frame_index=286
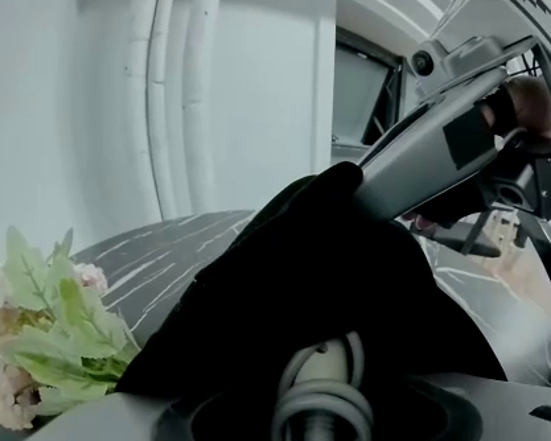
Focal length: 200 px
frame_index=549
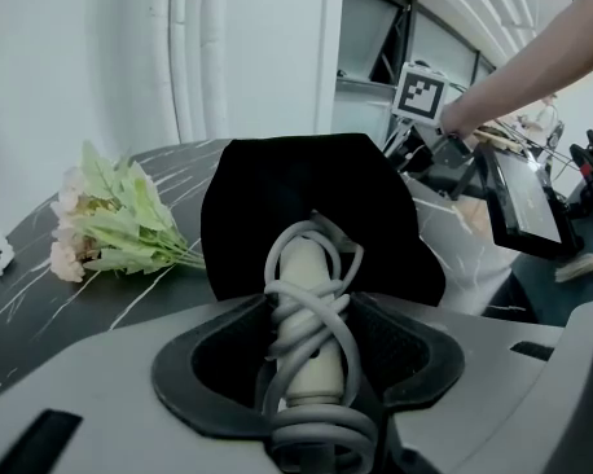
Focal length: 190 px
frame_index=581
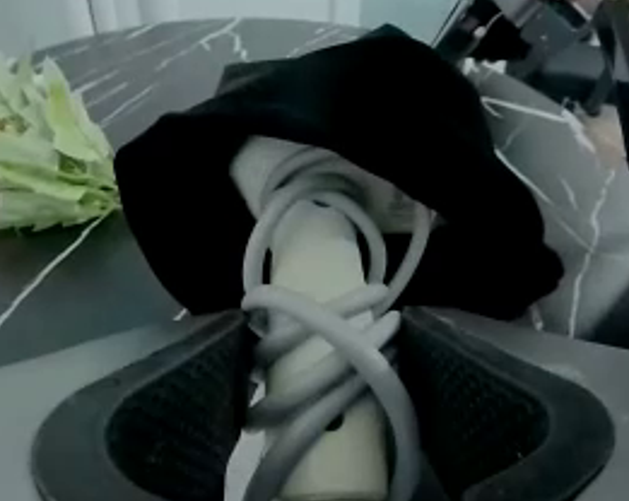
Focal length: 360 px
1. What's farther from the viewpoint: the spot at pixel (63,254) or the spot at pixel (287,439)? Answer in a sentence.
Between the spot at pixel (63,254) and the spot at pixel (287,439), the more distant from the lens is the spot at pixel (63,254).
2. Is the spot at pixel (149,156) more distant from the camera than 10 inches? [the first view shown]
yes
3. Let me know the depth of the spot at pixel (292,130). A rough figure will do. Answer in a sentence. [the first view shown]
Relative to the camera, the spot at pixel (292,130) sits at a depth of 37 inches.
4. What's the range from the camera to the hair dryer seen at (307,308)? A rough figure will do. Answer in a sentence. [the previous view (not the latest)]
Relative to the camera, the hair dryer seen at (307,308) sits at a depth of 4 inches.
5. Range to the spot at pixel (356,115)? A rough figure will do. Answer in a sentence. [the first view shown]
The distance between the camera and the spot at pixel (356,115) comes out to 64 inches.
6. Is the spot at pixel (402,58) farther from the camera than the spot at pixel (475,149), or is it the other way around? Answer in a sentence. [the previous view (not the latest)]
Of the spot at pixel (402,58) and the spot at pixel (475,149), the camera is farther from the spot at pixel (402,58).
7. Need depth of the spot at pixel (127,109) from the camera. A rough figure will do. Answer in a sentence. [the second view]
Looking through the camera, the spot at pixel (127,109) is about 21 inches away.
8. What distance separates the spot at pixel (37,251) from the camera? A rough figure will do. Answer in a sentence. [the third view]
The picture puts the spot at pixel (37,251) at a depth of 8 inches.
